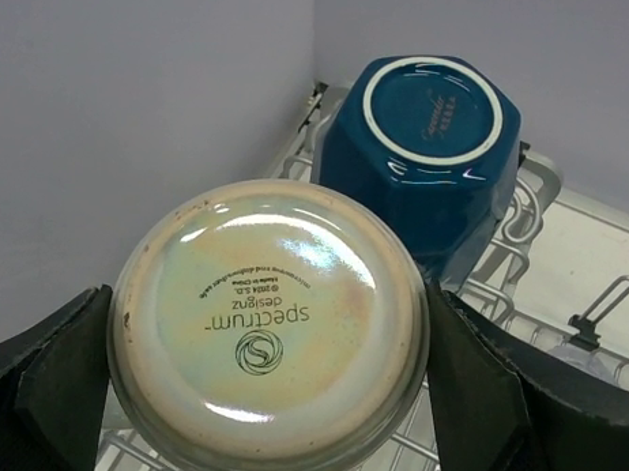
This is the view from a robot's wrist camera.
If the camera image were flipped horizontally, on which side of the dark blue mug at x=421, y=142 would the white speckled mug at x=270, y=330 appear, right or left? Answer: Right.
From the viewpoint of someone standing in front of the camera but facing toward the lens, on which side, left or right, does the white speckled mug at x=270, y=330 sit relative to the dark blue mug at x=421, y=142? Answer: Right.
